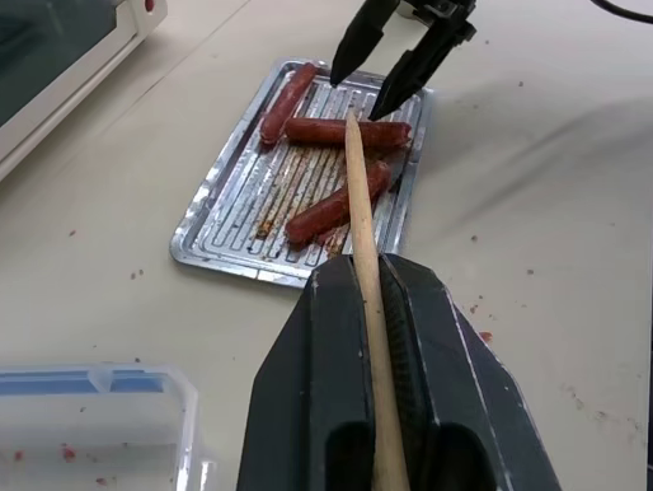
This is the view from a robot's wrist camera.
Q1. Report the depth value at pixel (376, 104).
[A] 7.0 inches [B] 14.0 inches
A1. [B] 14.0 inches

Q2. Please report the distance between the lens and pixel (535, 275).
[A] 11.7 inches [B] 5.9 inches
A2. [A] 11.7 inches

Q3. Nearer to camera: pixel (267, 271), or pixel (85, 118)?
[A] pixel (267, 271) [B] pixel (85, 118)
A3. [A] pixel (267, 271)

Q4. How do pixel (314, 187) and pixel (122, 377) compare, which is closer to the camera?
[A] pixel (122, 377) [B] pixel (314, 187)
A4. [A] pixel (122, 377)

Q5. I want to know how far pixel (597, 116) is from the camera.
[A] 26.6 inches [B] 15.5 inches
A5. [B] 15.5 inches

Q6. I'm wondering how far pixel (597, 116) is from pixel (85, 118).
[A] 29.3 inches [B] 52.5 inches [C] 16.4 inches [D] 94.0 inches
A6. [C] 16.4 inches

